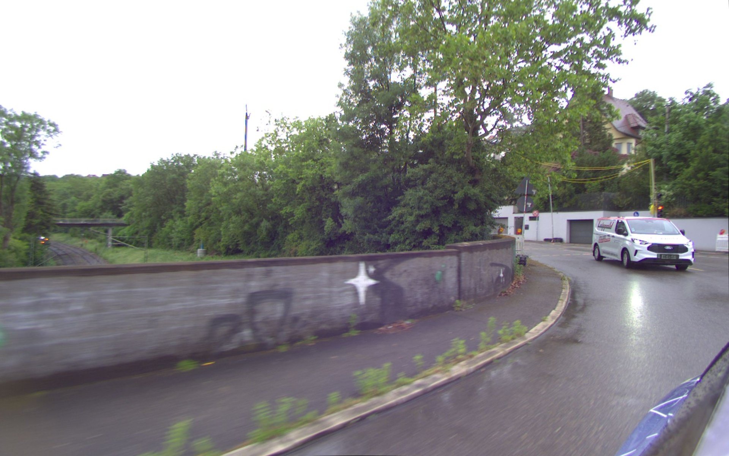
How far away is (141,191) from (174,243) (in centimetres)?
1433

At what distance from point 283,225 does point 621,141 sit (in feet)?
124

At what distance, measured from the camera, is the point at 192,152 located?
69124mm

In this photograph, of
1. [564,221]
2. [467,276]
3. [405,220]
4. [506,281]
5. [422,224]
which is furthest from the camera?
[564,221]

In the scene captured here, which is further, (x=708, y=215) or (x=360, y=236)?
(x=708, y=215)

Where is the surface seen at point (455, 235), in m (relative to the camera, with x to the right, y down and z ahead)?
(3.76, 0.44, 14.84)

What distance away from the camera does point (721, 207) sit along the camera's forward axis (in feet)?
78.0

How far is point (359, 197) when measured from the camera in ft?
65.8

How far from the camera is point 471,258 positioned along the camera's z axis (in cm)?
673

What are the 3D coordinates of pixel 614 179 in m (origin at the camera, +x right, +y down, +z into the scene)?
(22.61, -3.73, 33.36)

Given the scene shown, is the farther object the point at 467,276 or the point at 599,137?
the point at 599,137

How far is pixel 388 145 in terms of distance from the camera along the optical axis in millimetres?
18367

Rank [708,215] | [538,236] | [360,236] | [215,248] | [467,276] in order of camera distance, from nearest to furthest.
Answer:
[467,276] → [360,236] → [708,215] → [538,236] → [215,248]

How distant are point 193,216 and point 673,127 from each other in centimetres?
5158

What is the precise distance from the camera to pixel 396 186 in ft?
64.0

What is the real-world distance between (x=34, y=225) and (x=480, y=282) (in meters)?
85.6

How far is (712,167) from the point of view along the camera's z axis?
24.0m

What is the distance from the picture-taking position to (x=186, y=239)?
198 ft

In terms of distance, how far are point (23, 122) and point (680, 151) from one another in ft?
205

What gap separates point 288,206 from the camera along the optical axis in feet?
97.6

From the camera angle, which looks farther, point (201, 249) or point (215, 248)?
point (201, 249)

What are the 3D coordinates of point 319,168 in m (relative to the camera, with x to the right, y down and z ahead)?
(-3.16, -4.24, 30.01)

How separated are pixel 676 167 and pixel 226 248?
45.2 meters
